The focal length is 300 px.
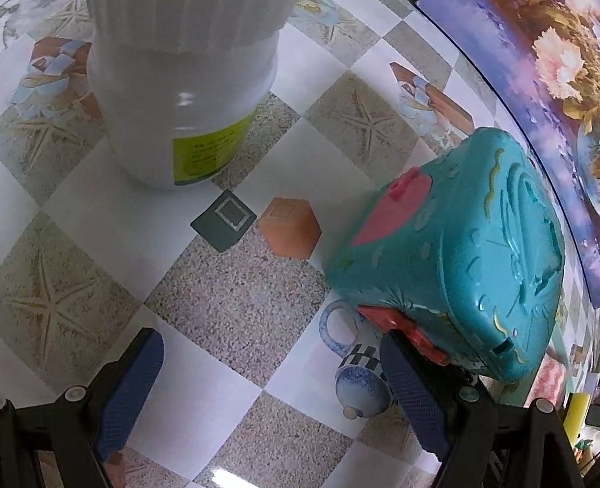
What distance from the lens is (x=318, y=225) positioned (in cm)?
14.9

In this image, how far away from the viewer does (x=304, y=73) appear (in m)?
0.160

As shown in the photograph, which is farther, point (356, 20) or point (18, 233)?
point (356, 20)

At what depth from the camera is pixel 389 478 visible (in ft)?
0.483

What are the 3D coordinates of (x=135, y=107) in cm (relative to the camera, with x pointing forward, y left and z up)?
(6.1, 4.0, 3.5)

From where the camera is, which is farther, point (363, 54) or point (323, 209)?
point (363, 54)

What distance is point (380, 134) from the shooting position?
0.174 meters

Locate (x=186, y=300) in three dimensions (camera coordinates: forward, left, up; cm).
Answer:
(12.0, 4.8, -2.4)

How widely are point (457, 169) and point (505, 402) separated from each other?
0.224 meters

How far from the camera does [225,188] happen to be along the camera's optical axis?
133mm

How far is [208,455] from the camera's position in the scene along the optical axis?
111mm

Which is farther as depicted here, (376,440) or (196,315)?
(376,440)

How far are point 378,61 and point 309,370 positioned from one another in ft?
0.682

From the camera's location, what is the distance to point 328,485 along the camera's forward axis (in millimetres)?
131

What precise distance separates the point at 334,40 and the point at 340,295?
0.557 ft

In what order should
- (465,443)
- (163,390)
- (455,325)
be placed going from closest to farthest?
(465,443) < (455,325) < (163,390)

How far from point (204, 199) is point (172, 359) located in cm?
7.2

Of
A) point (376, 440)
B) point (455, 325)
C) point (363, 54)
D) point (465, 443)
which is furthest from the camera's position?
point (363, 54)

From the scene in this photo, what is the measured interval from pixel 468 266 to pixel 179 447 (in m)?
0.136

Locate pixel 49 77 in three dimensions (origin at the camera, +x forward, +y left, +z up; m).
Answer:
(0.101, 0.132, 0.093)

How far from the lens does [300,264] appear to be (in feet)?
0.467

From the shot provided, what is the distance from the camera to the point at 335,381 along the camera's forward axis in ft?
0.465

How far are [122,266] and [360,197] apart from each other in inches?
4.87
